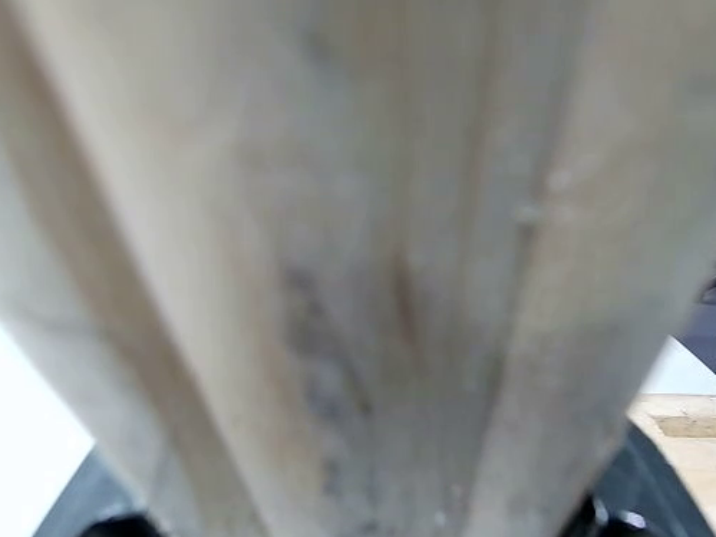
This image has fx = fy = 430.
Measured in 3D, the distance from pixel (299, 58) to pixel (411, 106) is 1 centimetre.
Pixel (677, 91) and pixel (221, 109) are 4 centimetres apart.
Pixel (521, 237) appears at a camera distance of 4 centimetres.
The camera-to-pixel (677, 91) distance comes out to 4 centimetres.
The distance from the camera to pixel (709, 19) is 3 centimetres.
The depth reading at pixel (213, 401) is 5 centimetres.
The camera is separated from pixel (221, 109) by 4 centimetres.
